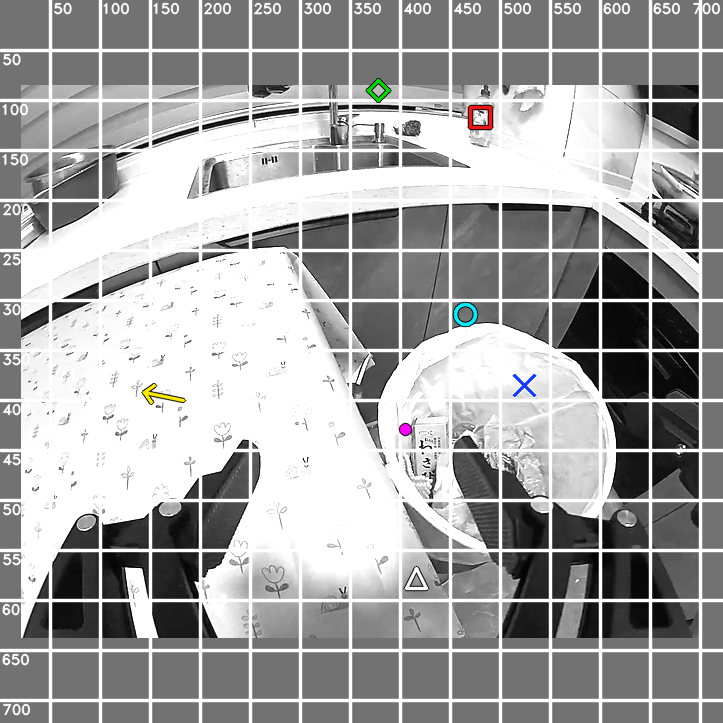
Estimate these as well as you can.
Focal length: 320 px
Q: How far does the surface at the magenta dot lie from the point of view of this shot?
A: approximately 35.1cm
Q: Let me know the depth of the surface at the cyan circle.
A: approximately 78.3cm
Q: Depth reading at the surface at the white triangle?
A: approximately 17.0cm
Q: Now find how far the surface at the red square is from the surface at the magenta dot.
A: approximately 98.5cm
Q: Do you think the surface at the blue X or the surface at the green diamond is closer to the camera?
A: the surface at the blue X
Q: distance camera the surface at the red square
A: approximately 74.8cm
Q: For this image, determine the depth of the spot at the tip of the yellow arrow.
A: approximately 26.1cm
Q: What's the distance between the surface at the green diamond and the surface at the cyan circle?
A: approximately 80.1cm
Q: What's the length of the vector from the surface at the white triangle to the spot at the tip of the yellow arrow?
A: approximately 28.3cm
